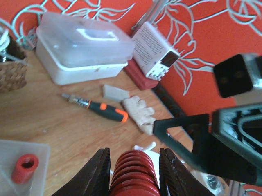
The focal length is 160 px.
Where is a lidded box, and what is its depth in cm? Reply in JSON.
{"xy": [82, 45], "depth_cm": 38.0}
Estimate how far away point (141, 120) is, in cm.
50.9
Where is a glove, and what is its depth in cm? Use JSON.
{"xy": [139, 112], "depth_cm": 53.0}
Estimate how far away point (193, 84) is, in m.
0.679
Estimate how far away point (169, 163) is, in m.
0.070
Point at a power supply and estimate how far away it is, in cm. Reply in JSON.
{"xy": [153, 55], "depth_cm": 61.7}
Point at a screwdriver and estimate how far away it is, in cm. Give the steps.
Pixel: (98, 108)
Edge pixels: (61, 95), (127, 118)
Size in the image = sqrt((127 - 61)**2 + (118 - 95)**2) = 70 px
Physical size ~ 18.8 cm
Depth = focal length * physical size / size in the image = 160 * 18.8 / 70 = 43.0 cm
